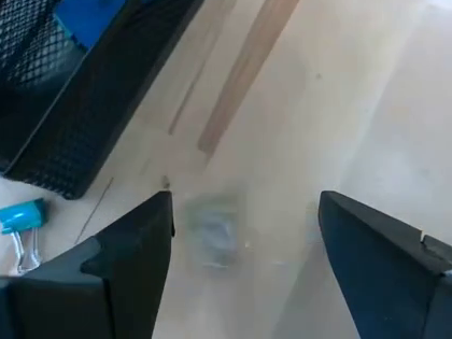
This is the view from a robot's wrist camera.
Operator: To drag the blue clip near x=18, y=216 toward the centre of the photo, which way should it be pulled, left or right?
Robot: right
Operator: Assuming grippers parked at each side edge of the image and the closer one picks things up, will the left gripper pick up the organizer near x=38, y=93?
Robot: yes
Operator: Where would you grab the blue clip near x=18, y=216, its right or left side, to pull it out toward the nearest side edge of the image?
Robot: left
